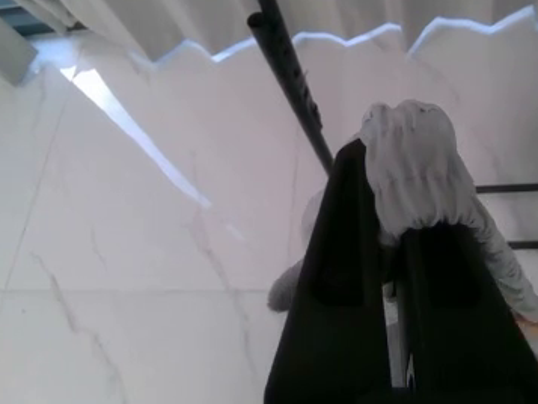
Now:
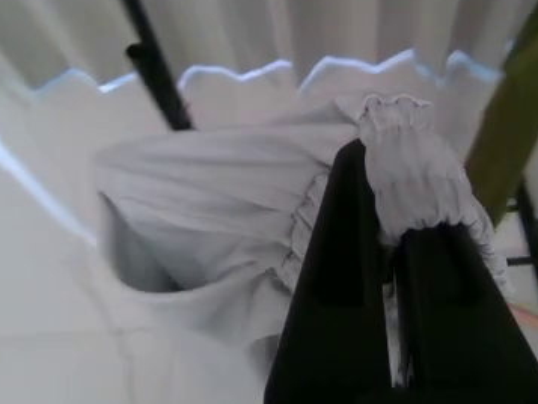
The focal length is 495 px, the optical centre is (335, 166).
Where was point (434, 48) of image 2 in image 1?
out of view
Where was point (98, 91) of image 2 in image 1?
[211, 61]
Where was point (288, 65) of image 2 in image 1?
[397, 28]
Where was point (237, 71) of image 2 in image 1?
[343, 37]
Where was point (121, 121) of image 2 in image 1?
[233, 90]
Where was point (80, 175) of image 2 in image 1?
[197, 143]
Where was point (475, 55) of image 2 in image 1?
out of view
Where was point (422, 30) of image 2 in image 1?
out of view
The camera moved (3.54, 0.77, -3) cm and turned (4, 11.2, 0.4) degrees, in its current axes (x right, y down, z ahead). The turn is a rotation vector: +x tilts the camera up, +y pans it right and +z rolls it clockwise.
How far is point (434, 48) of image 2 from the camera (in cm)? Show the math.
In image 1: out of view, so can't triangulate
Estimated depth ≈ 146.8 cm
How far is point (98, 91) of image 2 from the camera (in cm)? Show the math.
In image 1: (211, 61)
Lens distortion: small
Corrected for the turn = (211, 61) rotated by (-4, -11.2, -0.4) degrees = (103, 92)
Disparity in x = 103 - 98 = 5 px, too small to triangulate
Estimated depth ≈ 151.3 cm
